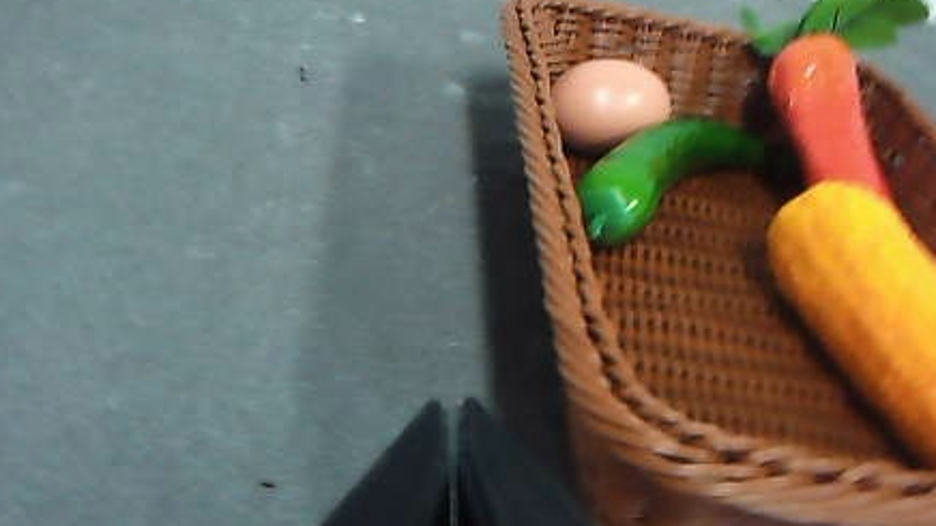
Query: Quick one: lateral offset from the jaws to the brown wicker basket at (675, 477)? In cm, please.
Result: right 4.8
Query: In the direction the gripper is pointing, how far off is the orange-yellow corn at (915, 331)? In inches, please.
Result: 6.8
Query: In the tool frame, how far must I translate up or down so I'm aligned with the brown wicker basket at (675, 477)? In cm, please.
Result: down 6.5
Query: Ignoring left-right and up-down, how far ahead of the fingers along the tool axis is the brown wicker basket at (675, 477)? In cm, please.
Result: 7.7
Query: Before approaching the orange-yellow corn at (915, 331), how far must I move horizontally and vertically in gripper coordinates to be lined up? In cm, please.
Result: right 14.6, down 8.0
